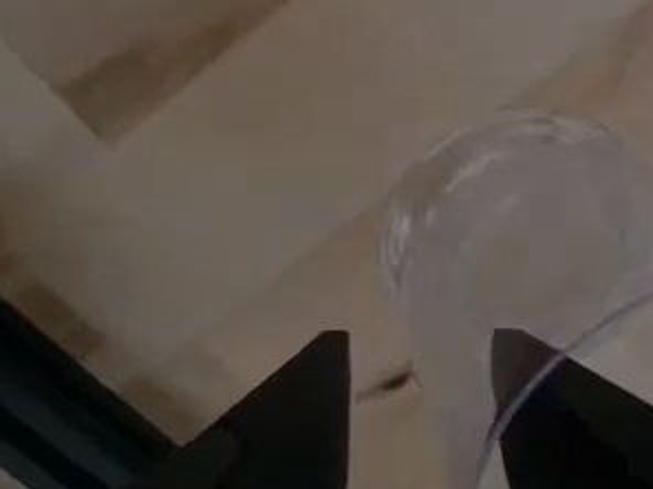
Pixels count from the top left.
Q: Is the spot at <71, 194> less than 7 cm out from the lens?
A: no
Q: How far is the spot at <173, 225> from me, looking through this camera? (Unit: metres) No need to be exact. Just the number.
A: 0.16
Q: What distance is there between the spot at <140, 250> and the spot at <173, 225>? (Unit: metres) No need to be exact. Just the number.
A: 0.01
